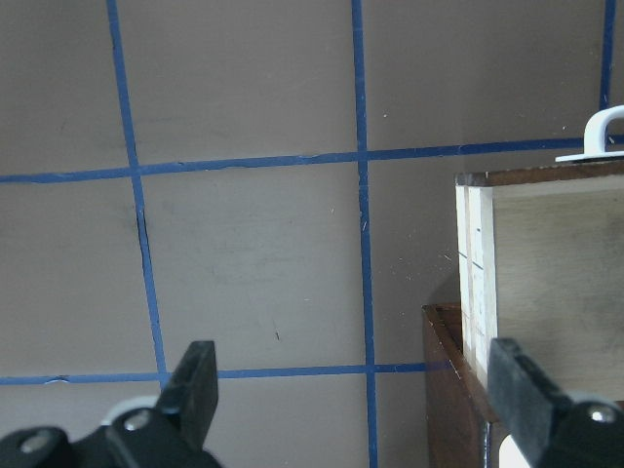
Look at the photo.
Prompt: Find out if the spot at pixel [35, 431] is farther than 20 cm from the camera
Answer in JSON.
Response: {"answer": false}

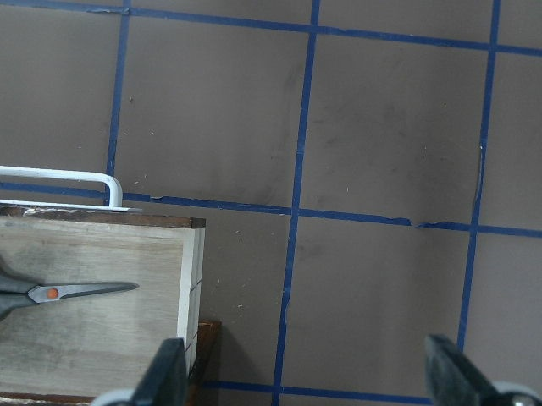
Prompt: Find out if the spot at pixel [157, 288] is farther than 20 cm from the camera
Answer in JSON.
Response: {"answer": true}

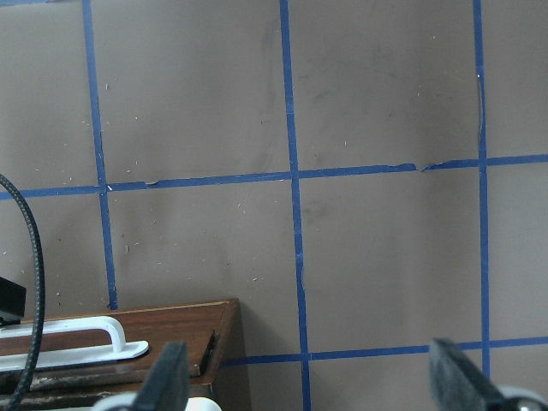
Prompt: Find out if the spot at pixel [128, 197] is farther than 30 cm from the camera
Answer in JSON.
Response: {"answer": true}

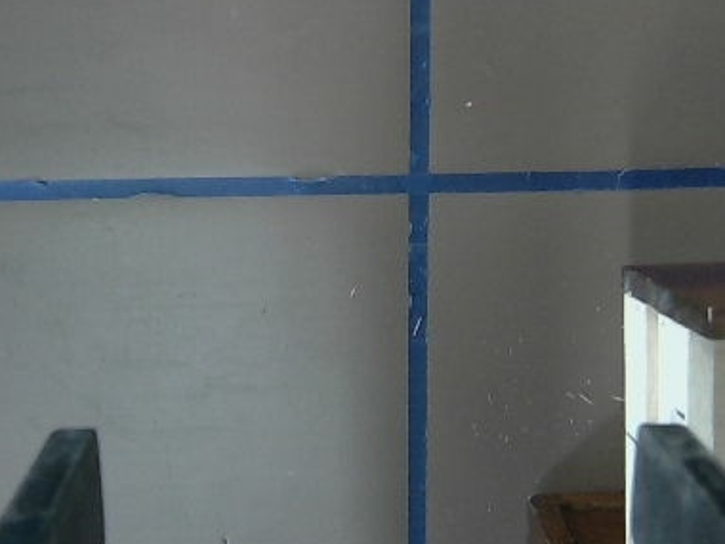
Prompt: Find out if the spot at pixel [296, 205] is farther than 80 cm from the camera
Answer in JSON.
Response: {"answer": false}

